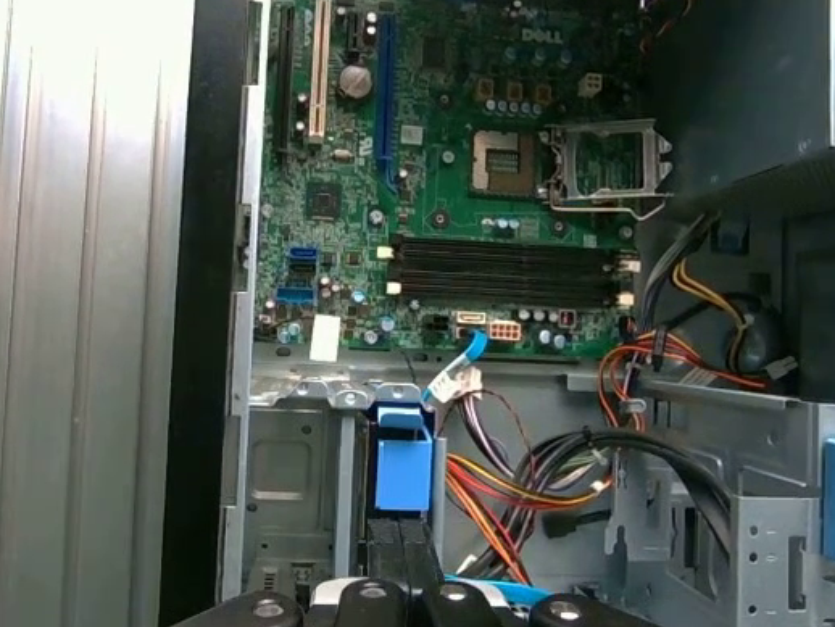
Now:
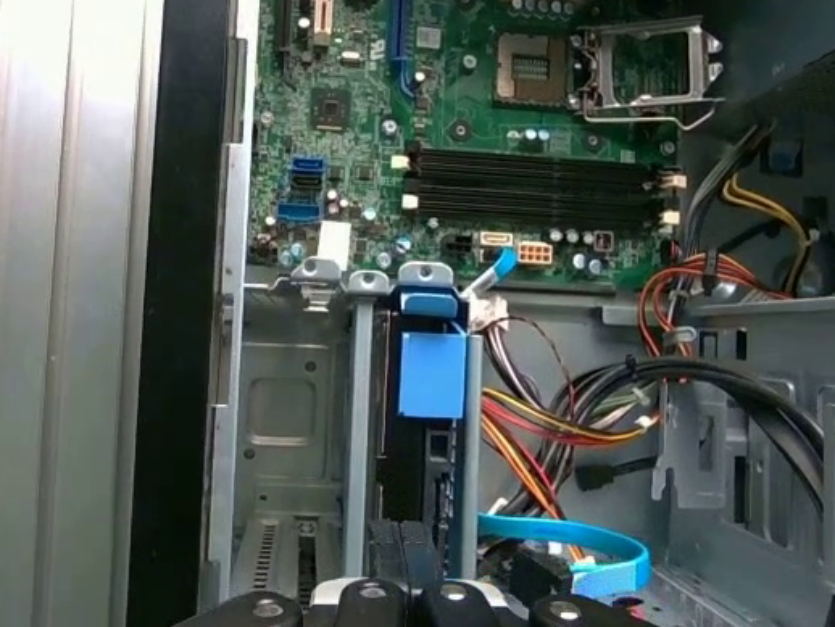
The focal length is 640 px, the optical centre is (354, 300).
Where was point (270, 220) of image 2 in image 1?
[269, 303]
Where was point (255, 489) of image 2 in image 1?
[257, 538]
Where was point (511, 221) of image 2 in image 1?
[485, 301]
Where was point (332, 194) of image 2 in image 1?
[325, 279]
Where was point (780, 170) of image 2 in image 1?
[729, 249]
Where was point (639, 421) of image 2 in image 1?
[593, 485]
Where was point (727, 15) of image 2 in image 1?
[678, 119]
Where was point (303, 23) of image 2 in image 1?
[299, 126]
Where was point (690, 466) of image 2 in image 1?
[639, 524]
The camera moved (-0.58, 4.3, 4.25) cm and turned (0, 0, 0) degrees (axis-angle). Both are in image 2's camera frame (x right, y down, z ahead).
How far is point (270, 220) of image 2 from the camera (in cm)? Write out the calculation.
In image 1: (269, 303)
Lens distortion: small
Without the rotation = (269, 303) rotated by (0, 0, 0) degrees = (269, 303)
Parallax in y = 303 - 220 = 83 px
Pixels from centre = 303 - 300 = 3 px
Depth = (focal length * move down - pixels from centre * move ahead) / parallax = (640 * 4.3 - 3 * 4.25) / 83 = (2752 - 12.75) / 83 = 2739.25 / 83 = 33.0 cm
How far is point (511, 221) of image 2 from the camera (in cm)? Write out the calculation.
In image 1: (485, 301)
Lens distortion: small
Without the rotation = (485, 301) rotated by (0, 0, 0) degrees = (485, 301)
Parallax in y = 301 - 221 = 80 px
Pixels from centre = 301 - 300 = 1 px
Depth = (focal length * move down - pixels from centre * move ahead) / parallax = (640 * 4.3 - 1 * 4.25) / 80 = (2752 - 4.25) / 80 = 2747.75 / 80 = 34.3 cm
